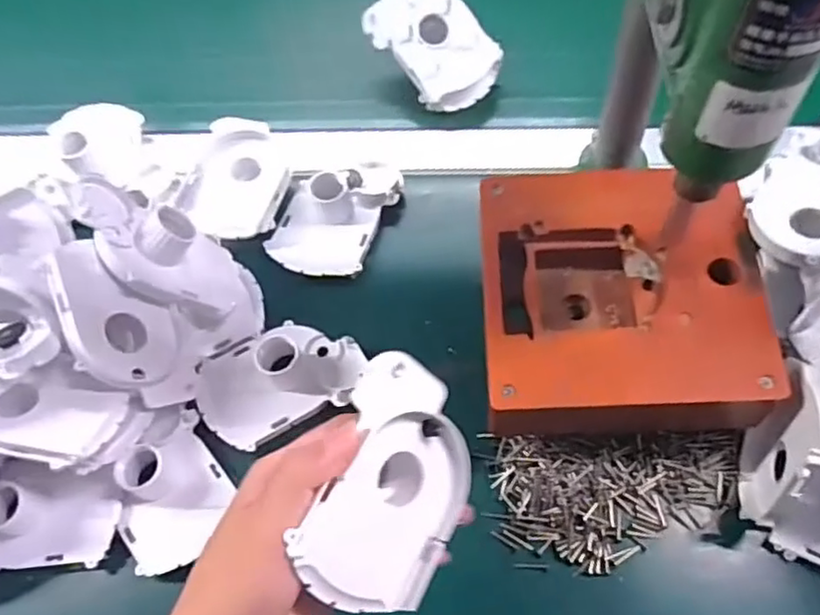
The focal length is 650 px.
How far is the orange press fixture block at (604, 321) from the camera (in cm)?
38.0
